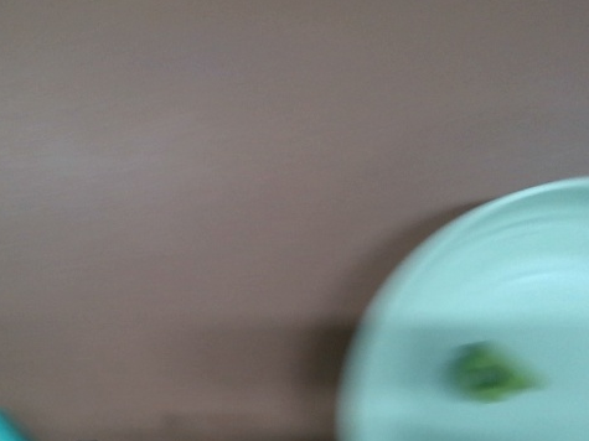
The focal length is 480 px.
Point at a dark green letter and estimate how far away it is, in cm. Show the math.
Position in the image: (489, 372)
Opposite edges: (457, 358), (515, 393)
Apparent span = √((515 - 457)² + (393 - 358)²) = 68 px
True span ≈ 3.3 cm
Distance = focal length × true span / apparent span = 480 × 3.3 / 68 = 23.3 cm
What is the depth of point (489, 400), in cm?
22.3
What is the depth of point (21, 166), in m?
0.23
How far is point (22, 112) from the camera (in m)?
0.23
